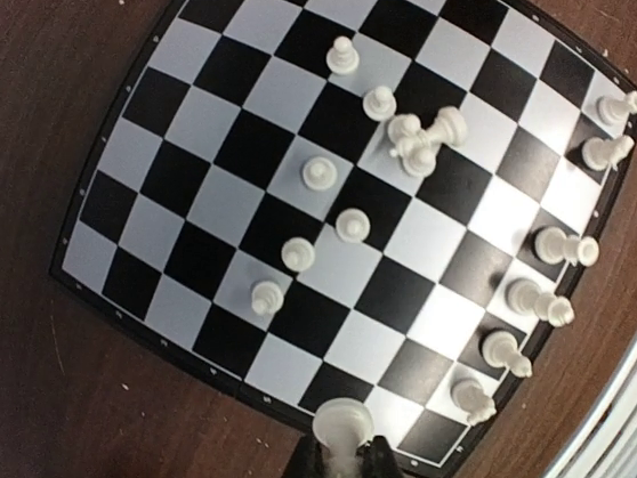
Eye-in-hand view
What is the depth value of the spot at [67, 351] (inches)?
The depth is 8.6 inches.
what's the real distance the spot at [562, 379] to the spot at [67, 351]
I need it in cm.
Estimated: 33.1 centimetres.
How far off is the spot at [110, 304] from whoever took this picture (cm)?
Around 19.7 centimetres.
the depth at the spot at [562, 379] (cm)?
20.3 centimetres.
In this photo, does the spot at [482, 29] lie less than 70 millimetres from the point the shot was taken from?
no
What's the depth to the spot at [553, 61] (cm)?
Depth: 17.3 centimetres.
